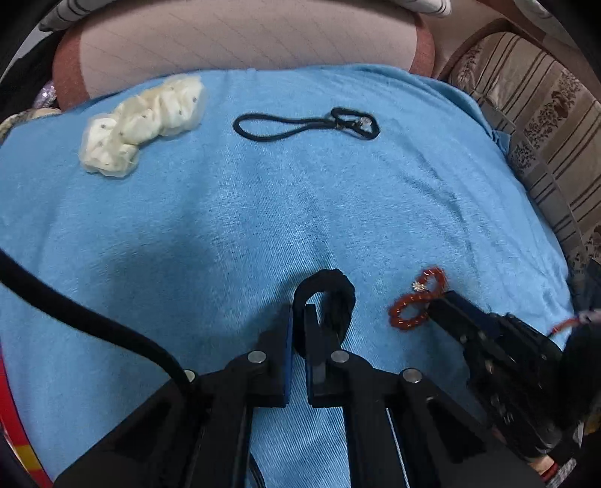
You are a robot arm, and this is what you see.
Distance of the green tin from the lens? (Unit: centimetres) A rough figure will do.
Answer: no green tin in view
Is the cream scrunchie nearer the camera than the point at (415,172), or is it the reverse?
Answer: the cream scrunchie
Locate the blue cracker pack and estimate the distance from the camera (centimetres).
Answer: not visible
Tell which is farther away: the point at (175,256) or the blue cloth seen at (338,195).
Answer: the blue cloth seen at (338,195)
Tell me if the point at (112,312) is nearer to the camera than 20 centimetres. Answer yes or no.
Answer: yes
